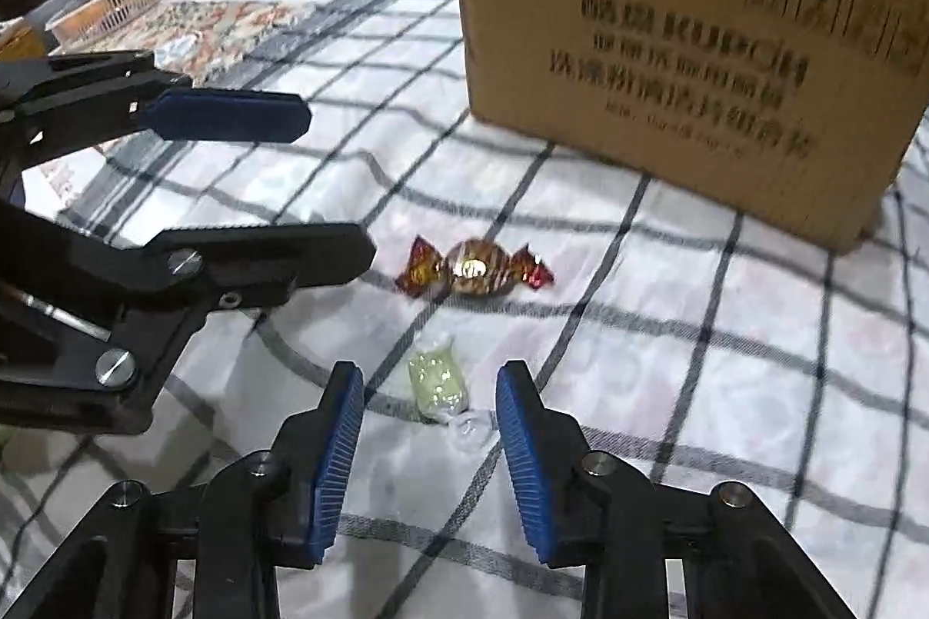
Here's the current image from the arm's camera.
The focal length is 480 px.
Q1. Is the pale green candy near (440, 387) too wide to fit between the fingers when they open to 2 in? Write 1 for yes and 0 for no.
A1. 0

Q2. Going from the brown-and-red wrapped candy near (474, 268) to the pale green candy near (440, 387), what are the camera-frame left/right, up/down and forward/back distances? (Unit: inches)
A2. 0.6 to the left, then 1.6 down, then 1.0 back

